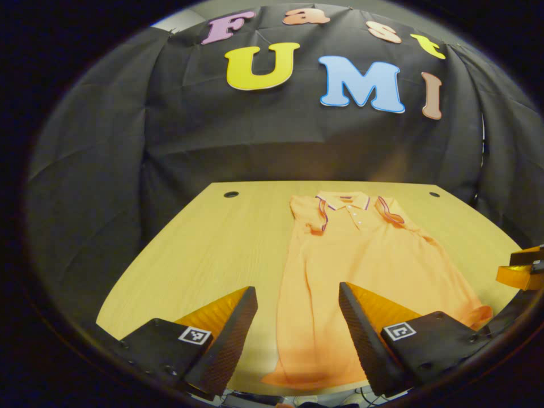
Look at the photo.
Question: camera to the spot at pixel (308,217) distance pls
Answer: about 46.1 cm

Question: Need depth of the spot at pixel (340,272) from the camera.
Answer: about 28.7 cm

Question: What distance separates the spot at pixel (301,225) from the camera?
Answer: about 43.8 cm

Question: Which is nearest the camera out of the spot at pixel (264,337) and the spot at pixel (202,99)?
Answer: the spot at pixel (264,337)

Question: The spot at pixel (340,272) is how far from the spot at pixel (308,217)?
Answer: about 20.2 cm

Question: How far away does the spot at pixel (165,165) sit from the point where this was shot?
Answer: about 85.2 cm

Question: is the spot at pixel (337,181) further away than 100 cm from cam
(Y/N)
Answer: N

